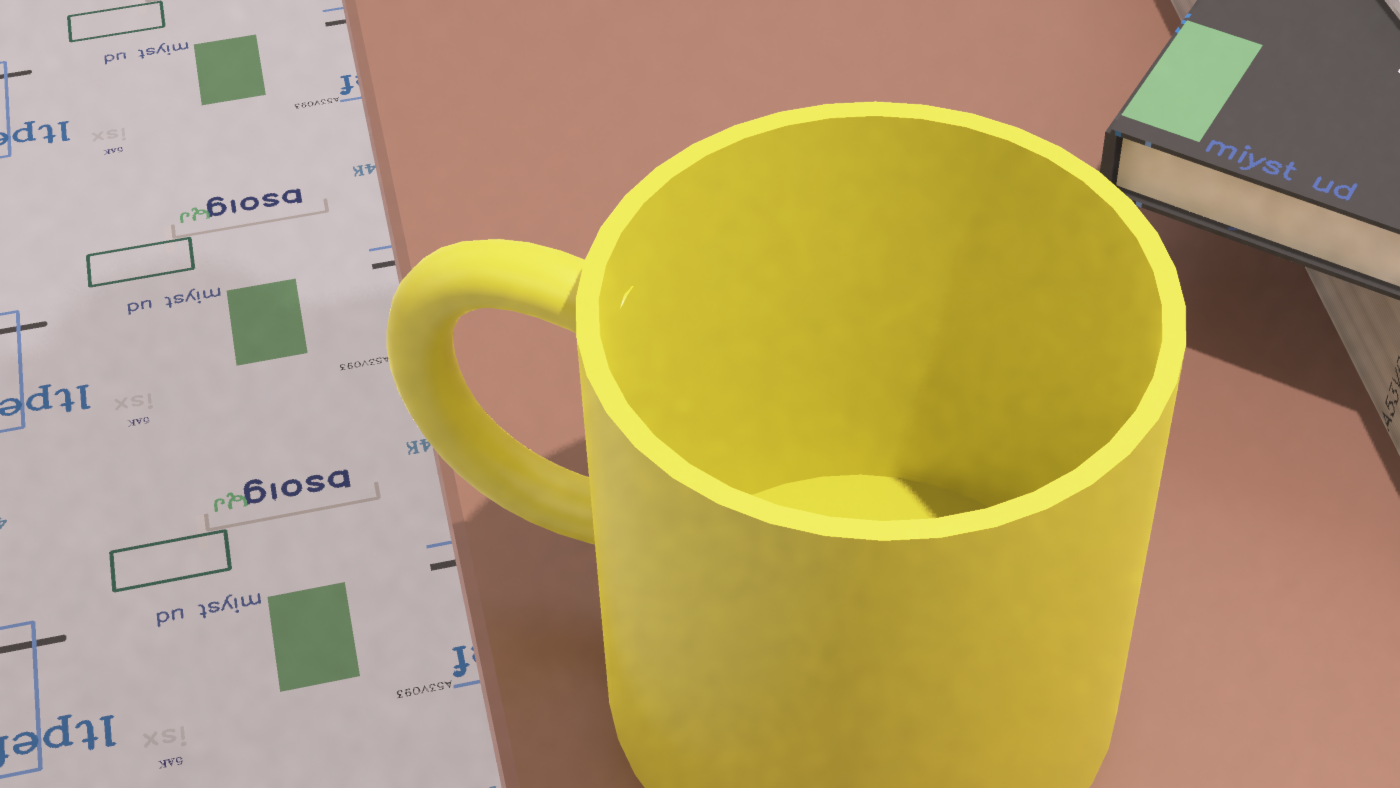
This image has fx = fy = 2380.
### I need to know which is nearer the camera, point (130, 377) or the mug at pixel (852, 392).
the mug at pixel (852, 392)

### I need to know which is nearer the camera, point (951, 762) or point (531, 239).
point (951, 762)

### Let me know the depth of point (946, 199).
34.5 centimetres

